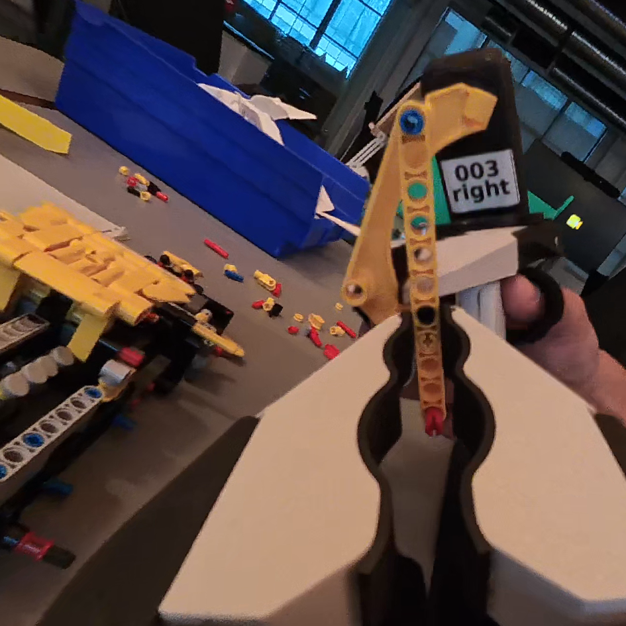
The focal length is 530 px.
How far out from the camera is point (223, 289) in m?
0.452

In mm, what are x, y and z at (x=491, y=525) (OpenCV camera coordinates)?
(25, 30, 68)

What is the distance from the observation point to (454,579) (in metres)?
0.244

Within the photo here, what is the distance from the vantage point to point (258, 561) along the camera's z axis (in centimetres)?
7.0

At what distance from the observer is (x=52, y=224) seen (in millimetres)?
247

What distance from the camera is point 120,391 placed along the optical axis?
0.756 ft

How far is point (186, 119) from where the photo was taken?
0.581m

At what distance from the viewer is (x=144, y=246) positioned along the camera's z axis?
44.7 cm

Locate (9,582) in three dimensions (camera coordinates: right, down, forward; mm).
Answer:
(-88, 84, 179)

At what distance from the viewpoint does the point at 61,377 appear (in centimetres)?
24.8

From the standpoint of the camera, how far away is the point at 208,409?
0.999 feet
